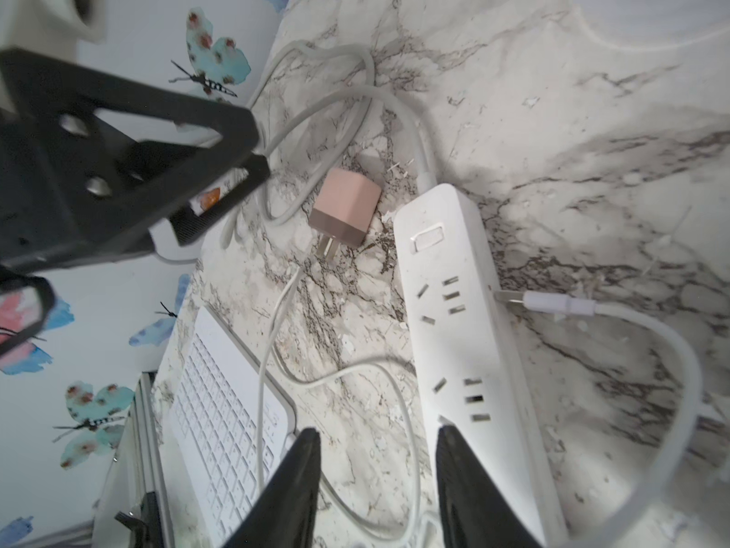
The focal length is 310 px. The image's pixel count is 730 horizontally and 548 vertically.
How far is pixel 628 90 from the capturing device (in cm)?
12.7

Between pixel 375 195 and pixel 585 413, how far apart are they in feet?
0.531

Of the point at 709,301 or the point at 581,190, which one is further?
the point at 581,190

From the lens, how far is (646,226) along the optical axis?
11.6 cm

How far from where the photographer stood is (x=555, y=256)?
0.135m

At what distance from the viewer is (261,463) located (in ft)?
0.824

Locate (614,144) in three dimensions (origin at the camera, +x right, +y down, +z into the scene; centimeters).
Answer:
(10.6, -5.1, 12.7)

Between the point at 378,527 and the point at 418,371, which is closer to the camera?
the point at 418,371

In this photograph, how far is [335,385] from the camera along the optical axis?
21.6 cm

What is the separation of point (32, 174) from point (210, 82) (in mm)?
445

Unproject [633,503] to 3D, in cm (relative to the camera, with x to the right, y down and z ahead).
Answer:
(9.3, 7.4, 10.4)

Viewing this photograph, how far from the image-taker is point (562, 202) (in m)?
0.137

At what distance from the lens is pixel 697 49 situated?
0.375ft

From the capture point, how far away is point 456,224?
143mm

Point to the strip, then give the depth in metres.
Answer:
[456,308], 0.136 metres

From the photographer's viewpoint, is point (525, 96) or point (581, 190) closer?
point (581, 190)

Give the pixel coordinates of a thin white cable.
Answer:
[262,379]

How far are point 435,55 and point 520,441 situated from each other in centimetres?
22.1

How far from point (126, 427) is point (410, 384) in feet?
2.024
